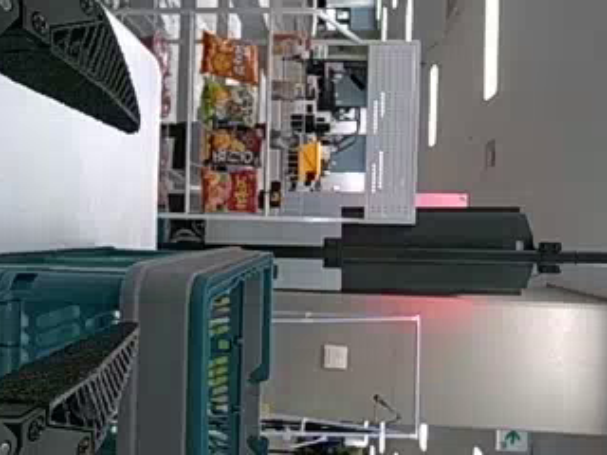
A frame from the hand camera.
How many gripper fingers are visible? There are two gripper fingers visible.
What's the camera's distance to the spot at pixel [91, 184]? Around 0.56 m.
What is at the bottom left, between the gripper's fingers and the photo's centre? A teal and grey plastic basket
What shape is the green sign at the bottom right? Rectangular
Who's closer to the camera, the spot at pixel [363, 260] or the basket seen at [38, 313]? The basket seen at [38, 313].
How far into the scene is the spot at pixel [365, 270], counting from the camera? Around 1.57 m.
